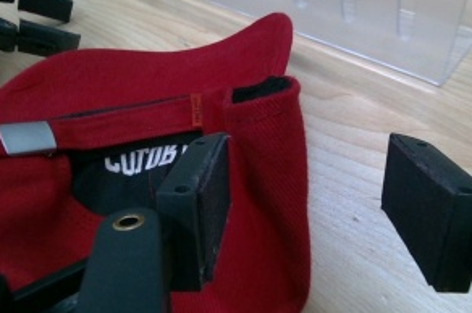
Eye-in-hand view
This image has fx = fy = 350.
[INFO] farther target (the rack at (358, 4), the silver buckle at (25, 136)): rack
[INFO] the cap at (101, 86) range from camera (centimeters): 23
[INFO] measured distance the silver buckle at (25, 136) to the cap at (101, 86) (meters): 0.07
